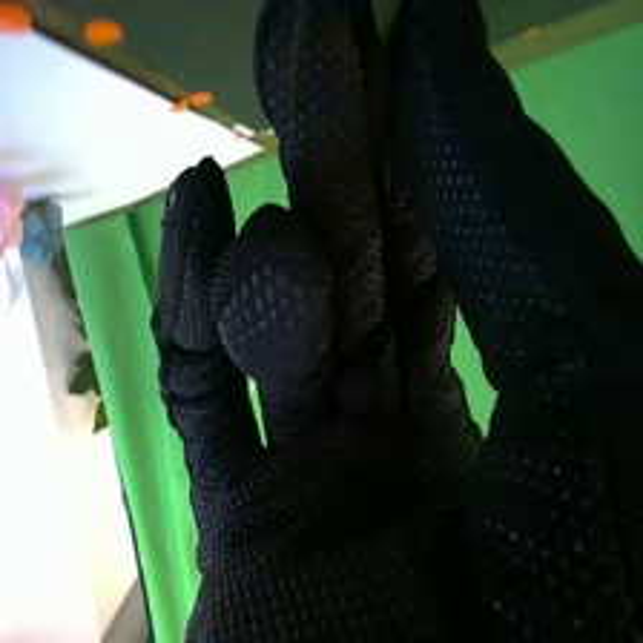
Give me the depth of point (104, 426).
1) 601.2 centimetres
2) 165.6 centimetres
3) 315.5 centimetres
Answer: 3
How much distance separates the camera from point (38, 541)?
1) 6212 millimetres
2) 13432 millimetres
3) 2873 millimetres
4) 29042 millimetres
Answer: 3
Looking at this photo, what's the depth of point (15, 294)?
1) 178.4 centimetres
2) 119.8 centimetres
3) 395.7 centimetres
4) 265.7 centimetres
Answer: 4
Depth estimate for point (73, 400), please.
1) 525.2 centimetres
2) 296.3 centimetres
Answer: 2
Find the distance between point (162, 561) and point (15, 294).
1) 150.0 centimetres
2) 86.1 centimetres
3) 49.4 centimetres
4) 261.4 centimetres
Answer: 4
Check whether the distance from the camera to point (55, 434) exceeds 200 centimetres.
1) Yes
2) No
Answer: 1
